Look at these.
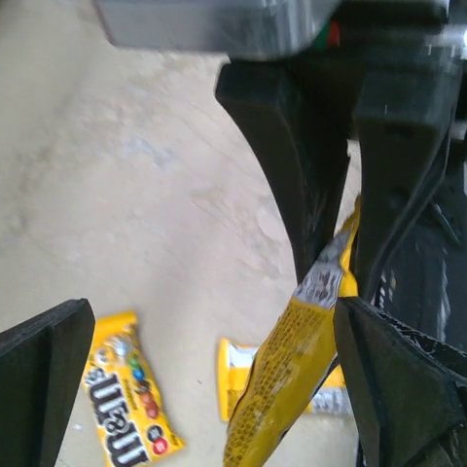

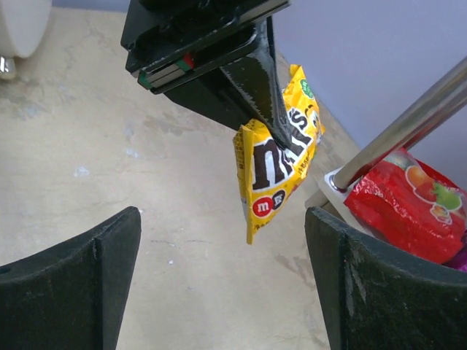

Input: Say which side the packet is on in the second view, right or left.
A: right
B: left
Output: A
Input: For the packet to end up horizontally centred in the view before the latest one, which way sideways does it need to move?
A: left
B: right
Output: B
